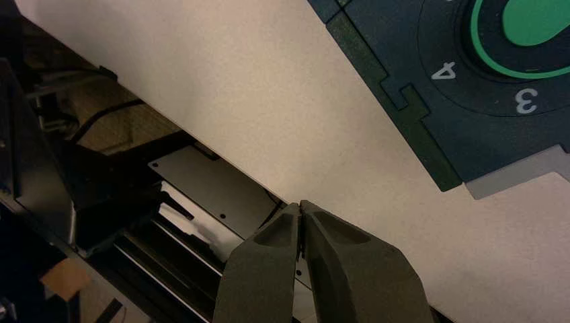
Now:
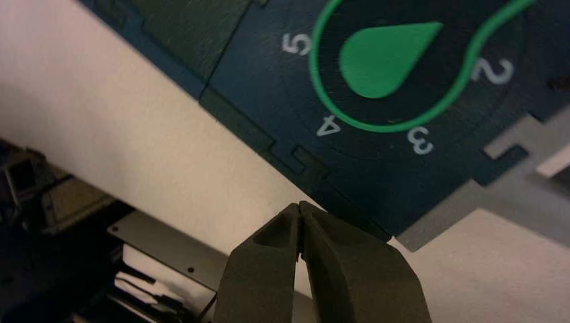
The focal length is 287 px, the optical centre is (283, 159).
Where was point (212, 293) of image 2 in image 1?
[240, 240]
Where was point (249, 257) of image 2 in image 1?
on the gripper
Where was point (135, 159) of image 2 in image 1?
[210, 92]
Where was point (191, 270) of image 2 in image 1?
[223, 217]
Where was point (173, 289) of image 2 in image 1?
[201, 230]
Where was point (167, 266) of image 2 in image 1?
[201, 208]
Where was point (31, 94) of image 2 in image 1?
[117, 13]
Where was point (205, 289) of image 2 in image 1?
[234, 235]
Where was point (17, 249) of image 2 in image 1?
[76, 162]
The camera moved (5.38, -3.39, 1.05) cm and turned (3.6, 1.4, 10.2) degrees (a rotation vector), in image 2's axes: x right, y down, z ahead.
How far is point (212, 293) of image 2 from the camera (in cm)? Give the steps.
In image 1: (240, 240)
Lens distortion: small
Corrected for the turn = (240, 240) rotated by (-3.6, -1.4, -10.2) degrees = (249, 267)
Shift in x = 249 - 212 = 37 px
Pixels from centre = 249 - 283 = -34 px
Depth = (focal length * move right - pixels from centre * move ahead) / shift = (287 * 5.38 - (-34) * 1.05) / 37 = (1544.06 - (-35.7)) / 37 = 1579.76 / 37 = 42.7 cm
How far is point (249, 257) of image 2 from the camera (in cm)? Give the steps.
In image 1: it moves with the camera, so can't triangulate
Estimated depth: about 8.0 cm
